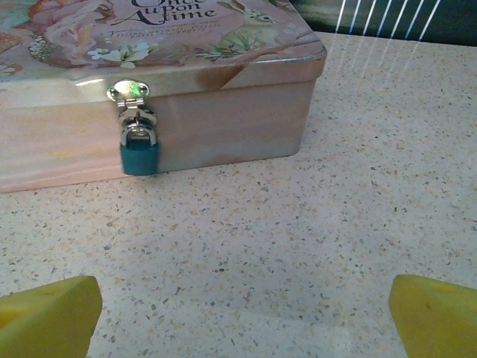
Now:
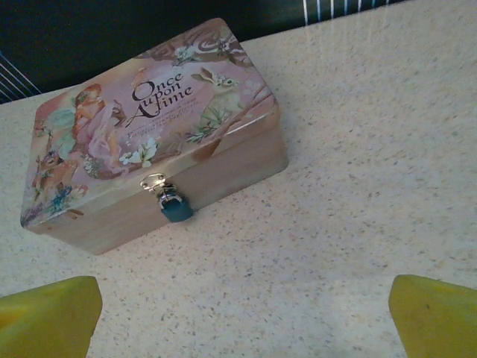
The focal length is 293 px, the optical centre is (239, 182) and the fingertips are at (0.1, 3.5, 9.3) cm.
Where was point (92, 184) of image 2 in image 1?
[32, 67]
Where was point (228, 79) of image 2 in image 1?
[265, 15]
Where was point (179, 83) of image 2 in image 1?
[199, 4]
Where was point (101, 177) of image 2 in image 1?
[51, 62]
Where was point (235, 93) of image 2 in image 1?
[272, 28]
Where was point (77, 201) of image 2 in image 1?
out of view
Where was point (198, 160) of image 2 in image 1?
[202, 87]
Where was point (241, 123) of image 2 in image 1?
[277, 57]
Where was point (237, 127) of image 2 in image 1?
[270, 59]
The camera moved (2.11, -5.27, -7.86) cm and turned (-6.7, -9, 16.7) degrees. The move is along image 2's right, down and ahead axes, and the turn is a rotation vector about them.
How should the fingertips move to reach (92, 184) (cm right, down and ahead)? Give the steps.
Same point in image 1: (32, 67)
Lens distortion: small
With the camera's turn undone = (32, 67) rotated by (6.7, 9, -16.7) degrees = (61, 95)
Shift in y = 95 − 184 = -89 px
Pixels from centre = 95 − 182 = -87 px
Depth = (focal length × move down − pixels from centre × move ahead) ÷ shift = (293 × (-5.27) − (-87) × (-7.86)) ÷ (-89) = (-1544.11 − 683.82) ÷ (-89) = -2227.93 ÷ (-89) = 25.0 cm
Right of the camera = (x − centre x) × depth ÷ focal length = (92 − 239) × 25.0 ÷ 293 = -12.5 cm
Down from the camera = (y − centre y) × depth ÷ focal length = (184 − 182) × 25.0 ÷ 293 = 0.2 cm
From the fingertips = (right, down, depth) − fingertips = (-12.5, 0.2, 25.0) − (0.1, 3.5, 9.3) = (-12.6, -3.3, 15.7) cm
Would closing now pinch that exact spot? no
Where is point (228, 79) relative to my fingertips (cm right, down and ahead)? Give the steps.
Same point in image 1: (265, 15)
Lens distortion: small
With the camera's turn undone = (265, 15) rotated by (6.7, 9, -16.7) degrees = (256, -44)
Shift in y = -44 − 79 = -123 px
Pixels from centre = -44 − 182 = -226 px
Depth = (focal length × move down − pixels from centre × move ahead) ÷ shift = (293 × (-5.27) − (-226) × (-7.86)) ÷ (-123) = (-1544.11 − 1776.36) ÷ (-123) = -3320.47 ÷ (-123) = 27.0 cm
Right of the camera = (x − centre x) × depth ÷ focal length = (228 − 239) × 27.0 ÷ 293 = -1.0 cm
Down from the camera = (y − centre y) × depth ÷ focal length = (79 − 182) × 27.0 ÷ 293 = -9.5 cm
From the fingertips = (right, down, depth) − fingertips = (-1.0, -9.5, 27.0) − (0.1, 3.5, 9.3) = (-1.1, -13.0, 17.7) cm
Would closing now pinch that exact spot? no
